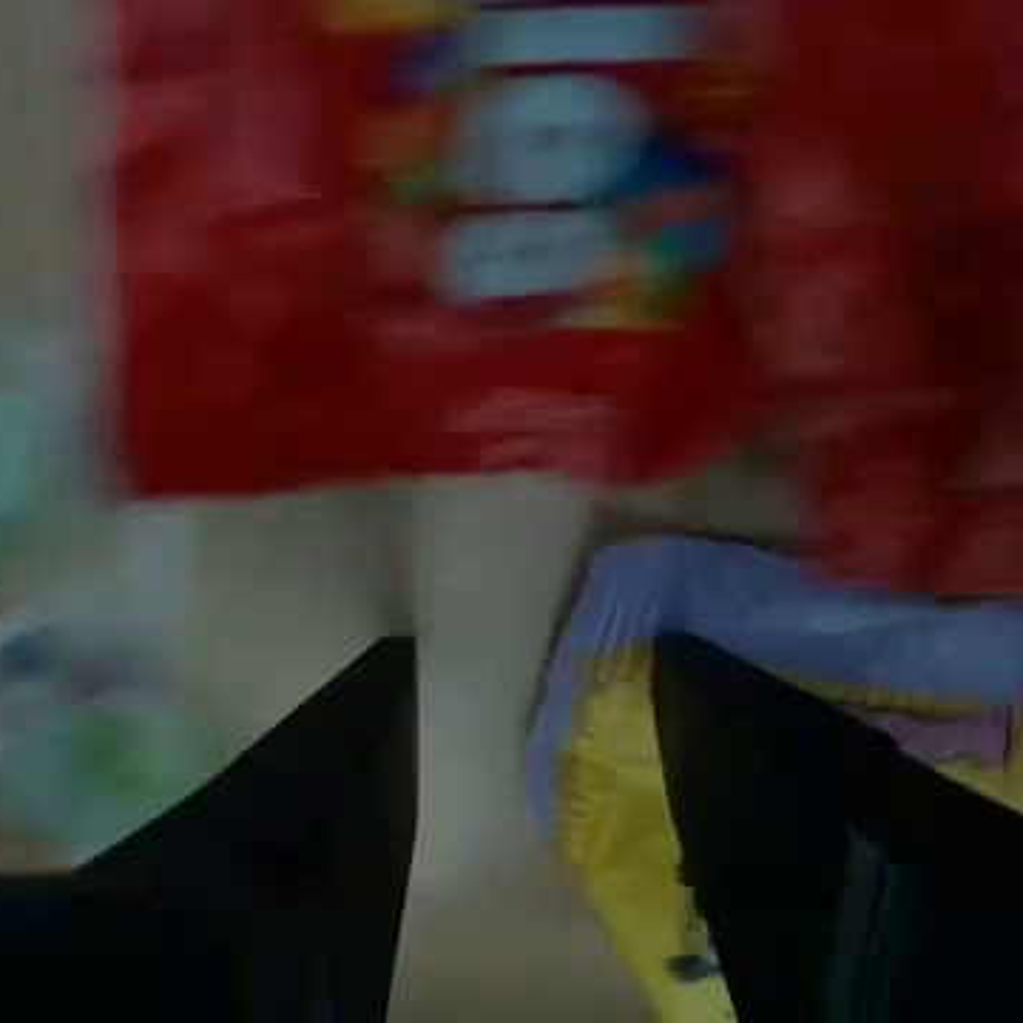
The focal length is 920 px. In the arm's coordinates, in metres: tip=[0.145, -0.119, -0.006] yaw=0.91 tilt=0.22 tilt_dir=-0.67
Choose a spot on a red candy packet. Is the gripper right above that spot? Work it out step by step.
Red candy packet: pixel (424, 174)
Going straight down, the gripper lands at: (526, 681)
Gap right in the picture: about -0.011 m
Gap up in the picture: about 0.060 m
Picture right, in the arm's axes = (cos(yaw), sin(yaw)) = (cos(0.91), sin(0.91)) = (0.614, 0.790)
Picture up, in the arm's axes = (-sin(yaw), cos(yaw)) = (-0.790, 0.614)
Move = gap right * picture right + gap up * picture up = -0.011 * (0.614, 0.790) + 0.060 * (-0.790, 0.614) = (-0.054, 0.028) m
Target = tip + move = (0.145, -0.119) + (-0.054, 0.028) = (0.091, -0.091) m
Length of the move = sqrt((-0.054)^2 + 0.028^2) = 0.061 m
Lined up (within 0.02 m)? 0.061 >= 0.02, so no
